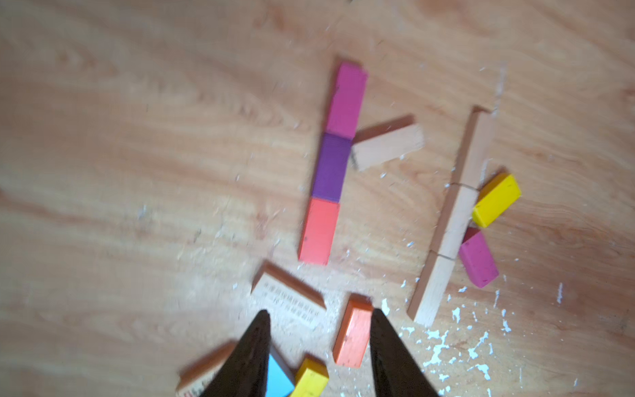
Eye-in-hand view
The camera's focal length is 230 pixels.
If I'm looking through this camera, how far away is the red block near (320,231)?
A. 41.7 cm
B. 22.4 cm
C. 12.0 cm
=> B. 22.4 cm
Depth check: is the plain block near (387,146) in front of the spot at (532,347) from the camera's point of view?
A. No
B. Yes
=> B. Yes
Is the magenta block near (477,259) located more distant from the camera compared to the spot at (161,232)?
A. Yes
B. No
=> A. Yes
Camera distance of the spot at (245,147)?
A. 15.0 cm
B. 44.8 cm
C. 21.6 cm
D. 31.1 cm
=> C. 21.6 cm
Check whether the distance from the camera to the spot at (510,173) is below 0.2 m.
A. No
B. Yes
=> A. No
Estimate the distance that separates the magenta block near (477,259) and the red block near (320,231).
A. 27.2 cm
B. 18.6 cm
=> B. 18.6 cm
